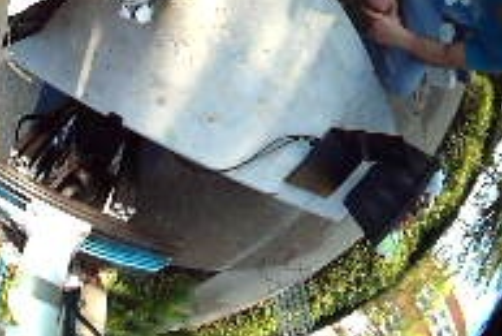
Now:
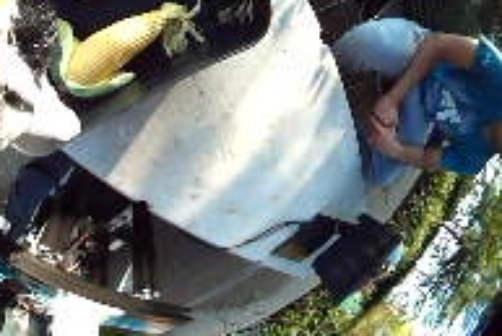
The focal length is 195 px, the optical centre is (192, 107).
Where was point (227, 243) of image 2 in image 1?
[222, 164]
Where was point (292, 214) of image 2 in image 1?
[293, 125]
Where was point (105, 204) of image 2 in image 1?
[101, 142]
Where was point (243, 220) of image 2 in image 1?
[230, 131]
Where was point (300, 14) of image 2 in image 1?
out of view
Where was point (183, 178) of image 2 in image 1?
[141, 79]
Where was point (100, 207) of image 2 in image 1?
[97, 146]
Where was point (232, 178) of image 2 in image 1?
[197, 74]
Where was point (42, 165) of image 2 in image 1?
[41, 115]
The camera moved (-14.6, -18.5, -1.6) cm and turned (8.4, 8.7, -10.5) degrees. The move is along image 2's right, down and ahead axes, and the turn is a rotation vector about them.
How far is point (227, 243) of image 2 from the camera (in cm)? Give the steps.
In image 1: (222, 164)
Lens distortion: too large to triangulate
Depth by eye ≈ 54.7 cm
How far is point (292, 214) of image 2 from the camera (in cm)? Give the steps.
In image 1: (293, 125)
Lens distortion: too large to triangulate
Depth by eye ≈ 57.1 cm
